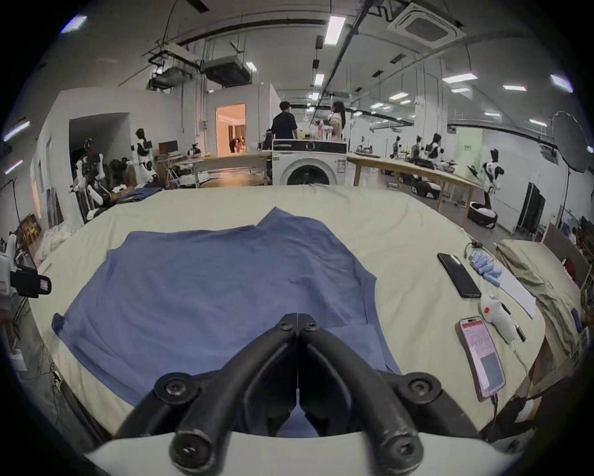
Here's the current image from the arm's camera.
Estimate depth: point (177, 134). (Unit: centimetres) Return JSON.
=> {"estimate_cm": 429.7}
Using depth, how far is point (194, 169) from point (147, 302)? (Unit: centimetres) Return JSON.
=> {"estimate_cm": 169.4}
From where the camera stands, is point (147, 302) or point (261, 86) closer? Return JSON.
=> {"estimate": "point (147, 302)"}
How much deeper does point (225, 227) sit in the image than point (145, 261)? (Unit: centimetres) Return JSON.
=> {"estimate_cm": 16.8}
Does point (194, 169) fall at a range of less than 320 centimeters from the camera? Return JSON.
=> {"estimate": true}
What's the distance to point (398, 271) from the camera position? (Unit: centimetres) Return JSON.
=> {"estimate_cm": 33.8}
